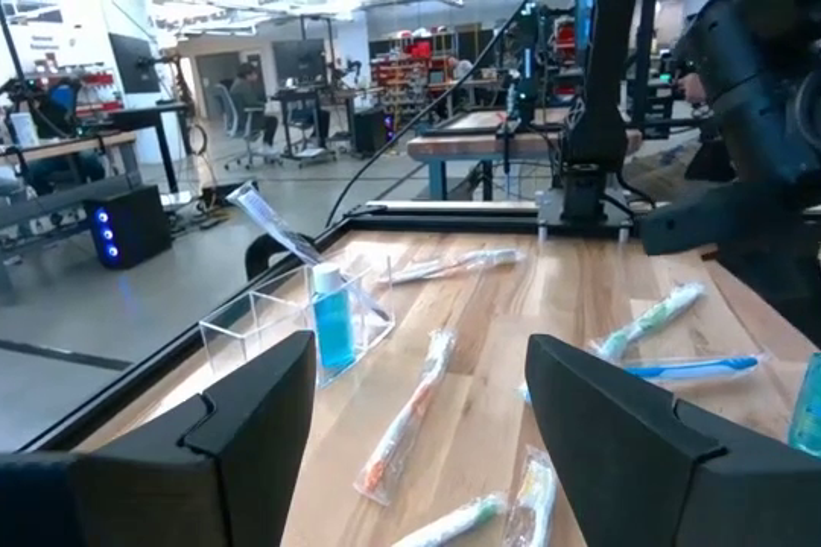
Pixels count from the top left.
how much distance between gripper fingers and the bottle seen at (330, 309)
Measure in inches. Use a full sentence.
The distance from the fingertips to the bottle seen at (330, 309) is 12.5in.
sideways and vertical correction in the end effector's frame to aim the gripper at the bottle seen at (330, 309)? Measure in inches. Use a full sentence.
The alignment correction needed for the bottle seen at (330, 309) in the end effector's frame is 2.2in left and 4.5in down.
